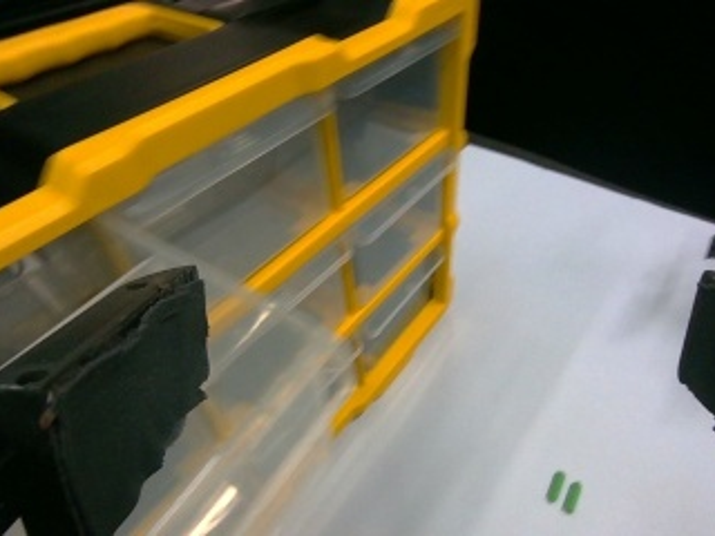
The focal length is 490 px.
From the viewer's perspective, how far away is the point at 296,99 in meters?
0.23

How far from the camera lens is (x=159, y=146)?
0.18 metres

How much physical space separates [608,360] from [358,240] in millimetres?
301

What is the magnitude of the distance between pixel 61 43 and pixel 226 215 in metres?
0.13

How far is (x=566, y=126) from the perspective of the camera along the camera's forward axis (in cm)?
126.7

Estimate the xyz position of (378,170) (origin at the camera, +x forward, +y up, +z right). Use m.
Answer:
(0.312, 0.062, 0.014)

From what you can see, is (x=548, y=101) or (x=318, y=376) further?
(x=548, y=101)

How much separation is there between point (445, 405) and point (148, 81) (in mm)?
342

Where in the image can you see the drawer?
(262, 369)

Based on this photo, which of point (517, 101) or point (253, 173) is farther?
point (517, 101)

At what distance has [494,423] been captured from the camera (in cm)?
41.5

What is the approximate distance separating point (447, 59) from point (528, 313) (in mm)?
284

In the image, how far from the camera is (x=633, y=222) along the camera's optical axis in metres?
0.58

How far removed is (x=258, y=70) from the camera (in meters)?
0.21

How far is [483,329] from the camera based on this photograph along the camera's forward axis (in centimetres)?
48.6

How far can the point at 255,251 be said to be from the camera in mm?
253

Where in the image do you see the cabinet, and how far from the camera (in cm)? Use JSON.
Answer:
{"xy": [202, 123], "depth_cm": 19.0}

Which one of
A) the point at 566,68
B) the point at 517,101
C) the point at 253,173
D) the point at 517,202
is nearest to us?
the point at 253,173

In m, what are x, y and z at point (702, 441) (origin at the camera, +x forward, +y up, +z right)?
(0.385, -0.147, 0.293)
